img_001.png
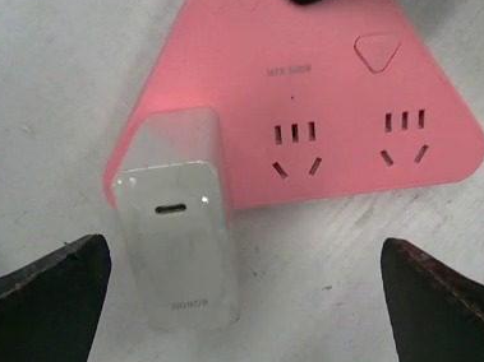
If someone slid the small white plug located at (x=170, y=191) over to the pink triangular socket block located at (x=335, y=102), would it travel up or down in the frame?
up
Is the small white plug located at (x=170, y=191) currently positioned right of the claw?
no
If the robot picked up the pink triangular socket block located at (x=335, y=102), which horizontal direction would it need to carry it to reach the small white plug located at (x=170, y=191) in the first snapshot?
left
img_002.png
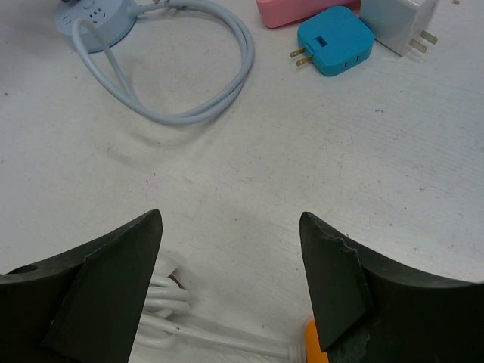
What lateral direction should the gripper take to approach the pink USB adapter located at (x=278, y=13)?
right
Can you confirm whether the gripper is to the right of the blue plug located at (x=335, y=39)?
no
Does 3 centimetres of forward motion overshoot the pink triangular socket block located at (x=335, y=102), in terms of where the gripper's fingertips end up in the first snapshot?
no
